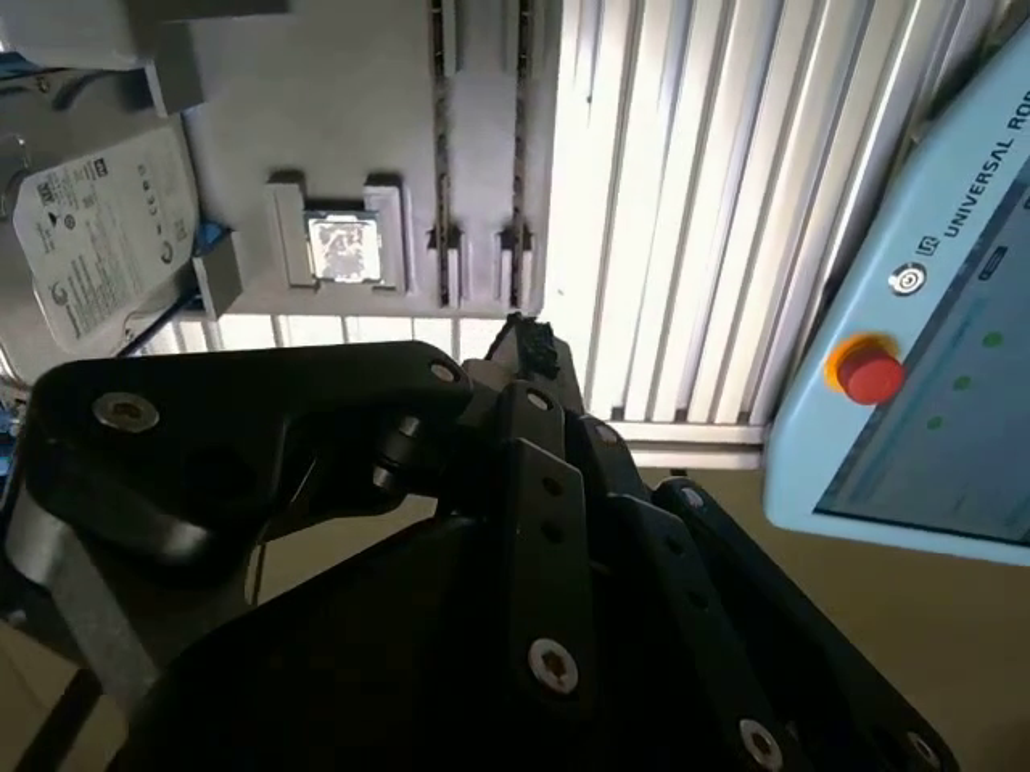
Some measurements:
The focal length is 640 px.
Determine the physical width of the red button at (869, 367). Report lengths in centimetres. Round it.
3 cm.

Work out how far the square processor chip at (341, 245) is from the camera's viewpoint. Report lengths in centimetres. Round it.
31 cm.

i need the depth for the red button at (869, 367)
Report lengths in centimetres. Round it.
32 cm.

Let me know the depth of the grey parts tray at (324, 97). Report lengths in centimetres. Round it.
29 cm.

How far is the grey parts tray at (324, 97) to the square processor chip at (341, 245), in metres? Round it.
0.07 m.

